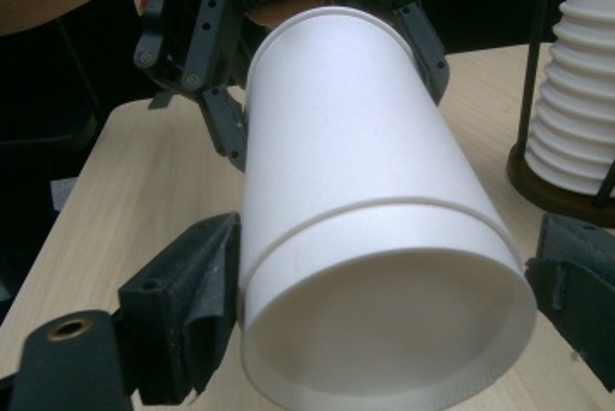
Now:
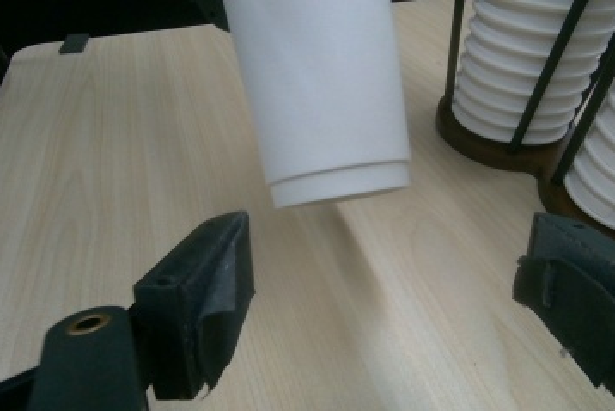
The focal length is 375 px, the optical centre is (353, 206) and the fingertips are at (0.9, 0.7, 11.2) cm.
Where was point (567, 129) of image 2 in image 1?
out of view
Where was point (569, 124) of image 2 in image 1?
out of view
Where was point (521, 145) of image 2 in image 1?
[610, 198]
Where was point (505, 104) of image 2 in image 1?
[590, 152]
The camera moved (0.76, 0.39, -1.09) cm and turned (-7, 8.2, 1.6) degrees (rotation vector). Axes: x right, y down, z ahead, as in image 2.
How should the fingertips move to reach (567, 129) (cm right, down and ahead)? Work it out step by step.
Same point in image 1: out of view, so can't triangulate
Estimated depth: about 26.9 cm
Right of the camera: about 15.5 cm
Down from the camera: about -5.6 cm
Offset = (right, down, depth) - fingertips = (15.5, -5.6, 26.9) - (0.9, 0.7, 11.2) = (14.6, -6.3, 15.7) cm
Between the fingers? no
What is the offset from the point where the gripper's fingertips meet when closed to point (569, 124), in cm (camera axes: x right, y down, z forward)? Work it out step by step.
Same point in image 1: out of view, so can't triangulate
Estimated depth: about 27.8 cm
Right of the camera: about 16.2 cm
Down from the camera: about -6.1 cm
Offset = (right, down, depth) - fingertips = (16.2, -6.1, 27.8) - (0.9, 0.7, 11.2) = (15.3, -6.8, 16.6) cm
Between the fingers? no
